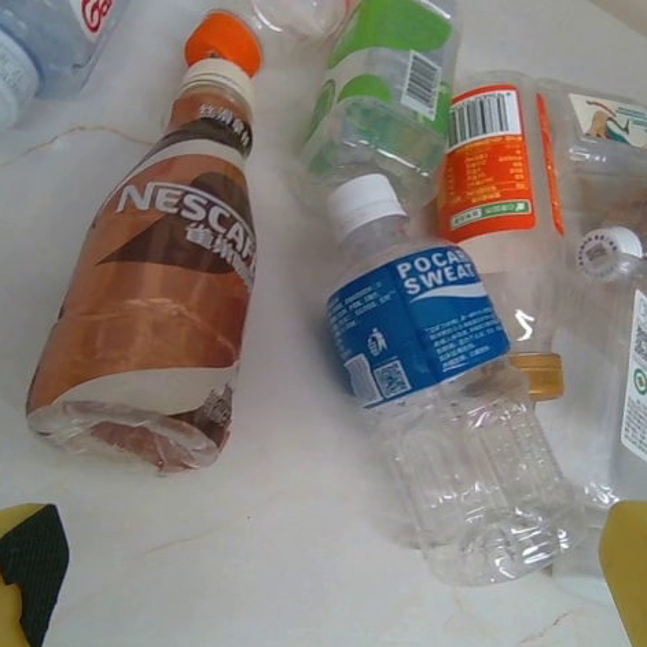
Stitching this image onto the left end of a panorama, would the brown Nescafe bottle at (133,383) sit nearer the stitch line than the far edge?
no

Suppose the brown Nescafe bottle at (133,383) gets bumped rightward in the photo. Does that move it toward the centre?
yes

